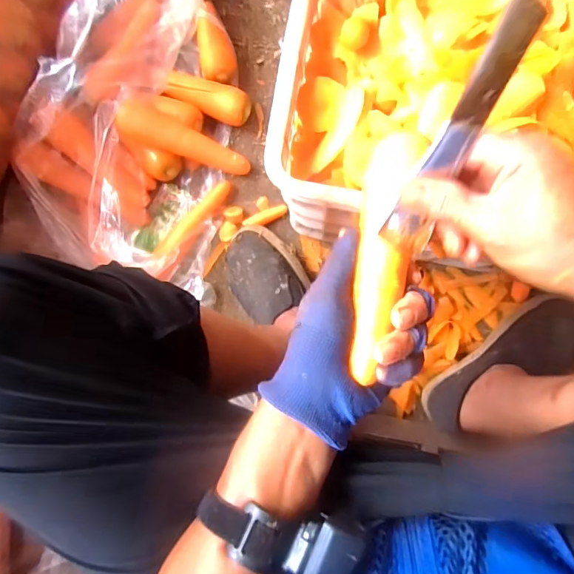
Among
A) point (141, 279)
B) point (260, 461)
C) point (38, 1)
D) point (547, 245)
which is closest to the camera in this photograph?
point (547, 245)

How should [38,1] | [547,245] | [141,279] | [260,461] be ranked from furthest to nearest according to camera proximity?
[38,1]
[141,279]
[260,461]
[547,245]

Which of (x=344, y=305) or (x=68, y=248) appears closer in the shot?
(x=344, y=305)

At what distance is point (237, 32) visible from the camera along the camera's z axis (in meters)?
0.66

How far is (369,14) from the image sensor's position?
39.5 centimetres

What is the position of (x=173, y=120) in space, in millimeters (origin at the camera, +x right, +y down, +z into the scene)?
(-164, -243, 610)

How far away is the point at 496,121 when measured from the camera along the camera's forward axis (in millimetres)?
356

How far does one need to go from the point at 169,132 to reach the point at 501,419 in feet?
1.86

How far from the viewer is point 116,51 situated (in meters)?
0.59

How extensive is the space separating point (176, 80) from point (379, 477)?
22.46 inches

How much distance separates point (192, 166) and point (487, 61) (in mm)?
520

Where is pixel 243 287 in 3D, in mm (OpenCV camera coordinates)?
(-64, -1, 638)

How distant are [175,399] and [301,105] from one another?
302 mm

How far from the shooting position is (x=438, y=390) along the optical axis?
2.010 feet

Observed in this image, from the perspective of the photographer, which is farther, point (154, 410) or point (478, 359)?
point (478, 359)

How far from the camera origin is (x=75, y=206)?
2.053 feet

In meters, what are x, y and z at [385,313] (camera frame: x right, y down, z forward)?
(0.071, 0.018, 0.306)

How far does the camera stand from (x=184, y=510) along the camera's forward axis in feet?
1.08

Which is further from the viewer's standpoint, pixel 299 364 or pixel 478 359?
pixel 478 359

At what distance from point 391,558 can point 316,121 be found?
0.38 meters

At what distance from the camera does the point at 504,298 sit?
630 millimetres

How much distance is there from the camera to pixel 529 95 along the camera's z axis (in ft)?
1.15

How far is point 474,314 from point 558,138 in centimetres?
33.3
